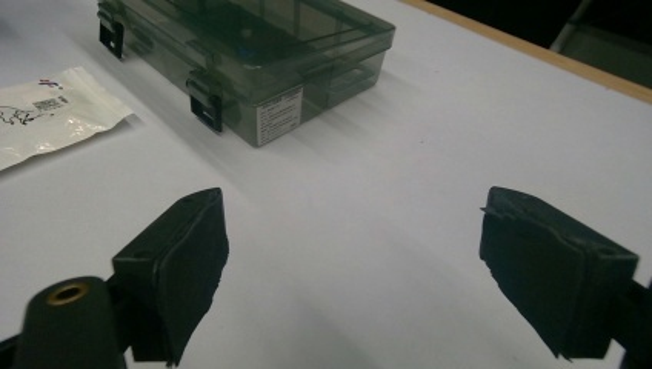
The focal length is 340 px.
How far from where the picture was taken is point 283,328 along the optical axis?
5.36 inches

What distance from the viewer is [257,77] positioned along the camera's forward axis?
0.564 feet

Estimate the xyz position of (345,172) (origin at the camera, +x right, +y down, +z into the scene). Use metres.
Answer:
(0.012, -0.007, 0.200)

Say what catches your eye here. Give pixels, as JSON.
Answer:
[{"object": "box", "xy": [254, 46]}]

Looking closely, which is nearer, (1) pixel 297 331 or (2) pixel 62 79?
(1) pixel 297 331

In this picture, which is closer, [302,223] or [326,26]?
[302,223]

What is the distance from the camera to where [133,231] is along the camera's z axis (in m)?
0.157

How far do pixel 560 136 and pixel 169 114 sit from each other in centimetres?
28.5

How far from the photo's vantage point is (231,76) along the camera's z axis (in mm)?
178

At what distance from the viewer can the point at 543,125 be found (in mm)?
262

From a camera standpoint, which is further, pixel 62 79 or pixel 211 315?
pixel 62 79

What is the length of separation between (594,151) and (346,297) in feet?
0.747

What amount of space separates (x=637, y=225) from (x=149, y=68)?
1.128 ft

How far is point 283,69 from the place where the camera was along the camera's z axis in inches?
7.11

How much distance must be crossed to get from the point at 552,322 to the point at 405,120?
0.190m

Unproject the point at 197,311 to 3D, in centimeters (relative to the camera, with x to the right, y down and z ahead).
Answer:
(-2.9, 2.9, 7.5)

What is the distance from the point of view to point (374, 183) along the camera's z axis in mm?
197

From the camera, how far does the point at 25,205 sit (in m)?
0.159
